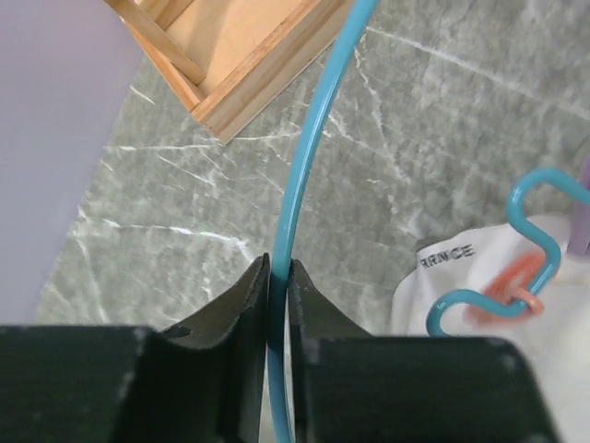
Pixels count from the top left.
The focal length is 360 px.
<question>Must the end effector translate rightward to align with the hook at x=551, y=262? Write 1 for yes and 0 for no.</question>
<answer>1</answer>
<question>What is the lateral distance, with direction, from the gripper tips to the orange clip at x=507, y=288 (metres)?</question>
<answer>right by 0.145</answer>
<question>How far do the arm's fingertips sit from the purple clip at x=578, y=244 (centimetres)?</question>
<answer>21.2</answer>
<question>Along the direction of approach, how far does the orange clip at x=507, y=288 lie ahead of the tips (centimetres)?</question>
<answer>3.7</answer>
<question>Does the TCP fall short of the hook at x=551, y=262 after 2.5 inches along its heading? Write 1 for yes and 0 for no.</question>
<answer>0</answer>
